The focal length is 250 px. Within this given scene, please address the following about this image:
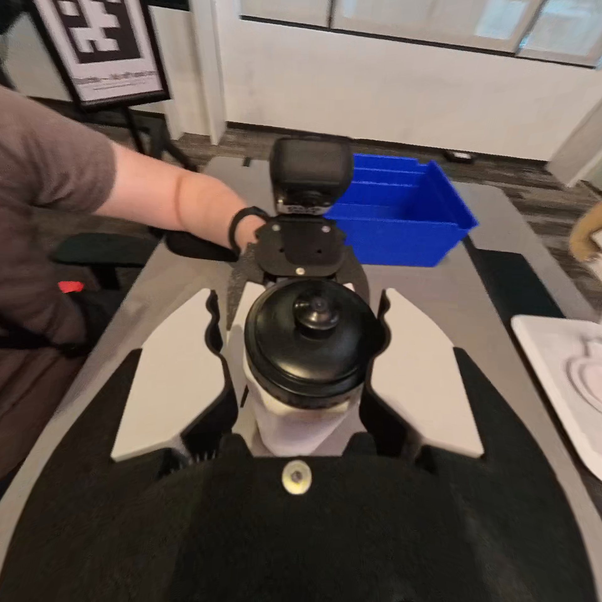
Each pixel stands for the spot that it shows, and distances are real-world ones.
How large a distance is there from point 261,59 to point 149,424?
294.7cm

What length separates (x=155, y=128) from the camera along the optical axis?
4.330 ft

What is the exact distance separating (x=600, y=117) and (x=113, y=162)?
12.291 ft

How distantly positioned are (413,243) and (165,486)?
0.430 m

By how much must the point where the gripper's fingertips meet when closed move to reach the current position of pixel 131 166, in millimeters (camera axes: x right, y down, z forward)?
(-231, -178, 202)

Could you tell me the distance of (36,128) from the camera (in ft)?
0.888

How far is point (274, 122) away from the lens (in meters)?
2.484

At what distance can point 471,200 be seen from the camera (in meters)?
0.619

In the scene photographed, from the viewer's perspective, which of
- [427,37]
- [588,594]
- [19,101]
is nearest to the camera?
[588,594]

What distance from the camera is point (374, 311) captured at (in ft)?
1.283

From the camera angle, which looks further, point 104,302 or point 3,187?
point 104,302

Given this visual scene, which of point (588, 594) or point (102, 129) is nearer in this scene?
point (588, 594)

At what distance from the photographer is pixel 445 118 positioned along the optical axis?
2.392m

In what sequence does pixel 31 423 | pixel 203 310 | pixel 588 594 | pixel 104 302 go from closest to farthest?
1. pixel 588 594
2. pixel 203 310
3. pixel 31 423
4. pixel 104 302

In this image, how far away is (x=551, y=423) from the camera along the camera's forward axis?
310mm

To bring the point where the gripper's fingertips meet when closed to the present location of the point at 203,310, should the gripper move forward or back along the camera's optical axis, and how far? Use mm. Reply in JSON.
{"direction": "back", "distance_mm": 39}

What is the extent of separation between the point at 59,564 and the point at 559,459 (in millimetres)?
435

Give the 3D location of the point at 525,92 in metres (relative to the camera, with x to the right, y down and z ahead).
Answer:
(1.972, -1.831, 2.223)

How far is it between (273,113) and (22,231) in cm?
273.9

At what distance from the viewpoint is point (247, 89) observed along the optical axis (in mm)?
2296

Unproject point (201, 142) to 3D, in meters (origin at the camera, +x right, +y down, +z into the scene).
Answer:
(-0.913, -1.445, 2.308)

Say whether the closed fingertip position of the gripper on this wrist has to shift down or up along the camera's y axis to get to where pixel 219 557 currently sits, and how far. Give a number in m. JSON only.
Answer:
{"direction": "down", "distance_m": 0.047}

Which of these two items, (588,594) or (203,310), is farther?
(203,310)

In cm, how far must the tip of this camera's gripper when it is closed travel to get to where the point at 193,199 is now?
30.8

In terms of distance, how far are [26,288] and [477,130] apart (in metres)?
3.391

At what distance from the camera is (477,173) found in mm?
2439

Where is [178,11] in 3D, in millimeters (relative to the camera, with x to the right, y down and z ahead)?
(-870, -2061, 1800)
